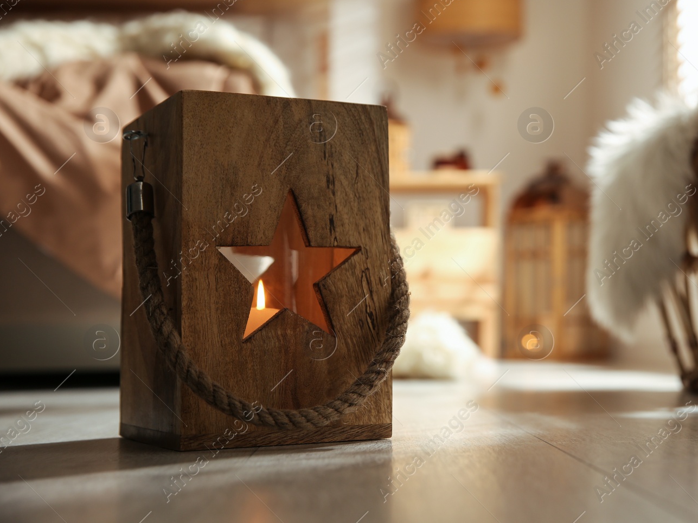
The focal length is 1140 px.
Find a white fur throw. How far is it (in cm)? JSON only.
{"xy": [641, 206], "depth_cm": 193.7}
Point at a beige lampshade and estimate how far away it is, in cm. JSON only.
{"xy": [470, 1], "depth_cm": 334.0}
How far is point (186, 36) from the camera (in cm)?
233.8
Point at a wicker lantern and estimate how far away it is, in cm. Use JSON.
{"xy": [549, 273], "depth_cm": 331.9}
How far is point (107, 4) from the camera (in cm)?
345.8
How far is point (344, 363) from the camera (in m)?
1.33
